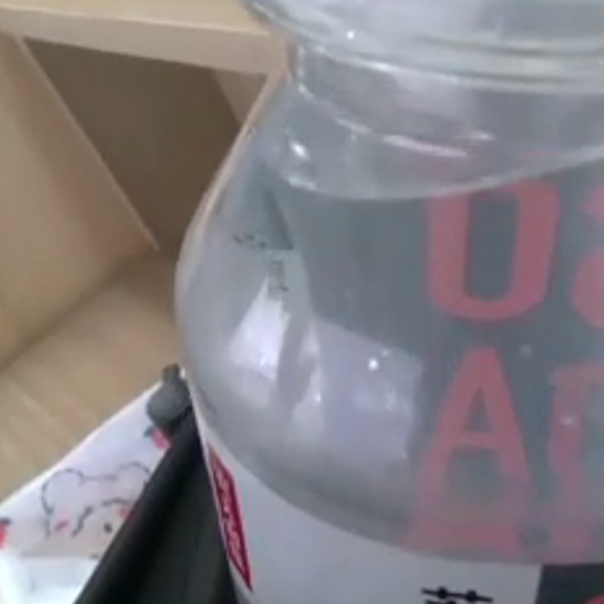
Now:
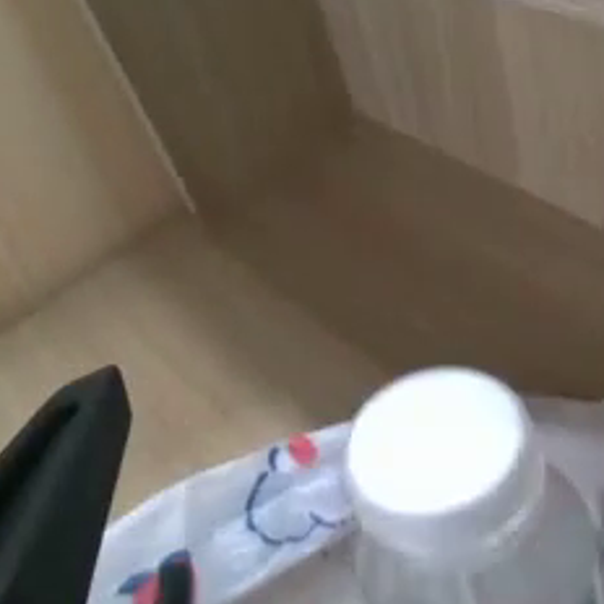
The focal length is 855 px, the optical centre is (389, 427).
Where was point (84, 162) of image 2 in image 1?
[79, 222]
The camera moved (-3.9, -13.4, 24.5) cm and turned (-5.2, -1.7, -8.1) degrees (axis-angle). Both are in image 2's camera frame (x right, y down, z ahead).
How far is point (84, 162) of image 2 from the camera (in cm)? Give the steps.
In image 1: (79, 222)
Lens distortion: small
Corrected for the turn = (79, 222) rotated by (5.2, 1.7, 8.1) degrees = (137, 99)
Parallax in y = 99 - 162 = -63 px
Pixels from centre = 99 - 427 = -328 px
Depth = (focal length * move down - pixels from centre * move ahead) / parallax = (855 * (-13.4) - (-328) * 24.5) / (-63) = (-11457 - (-8036)) / (-63) = -3421 / (-63) = 54.3 cm
